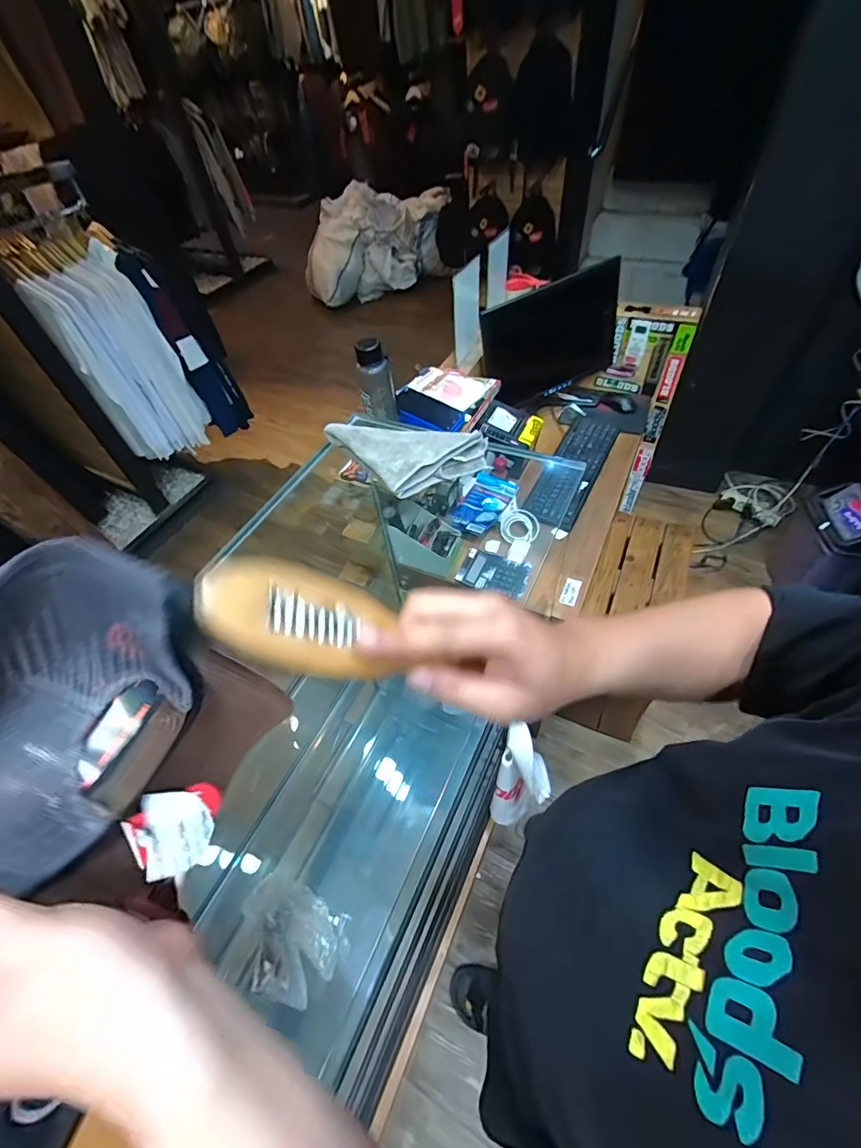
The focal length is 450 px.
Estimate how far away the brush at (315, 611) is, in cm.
23.7
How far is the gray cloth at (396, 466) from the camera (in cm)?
67.8
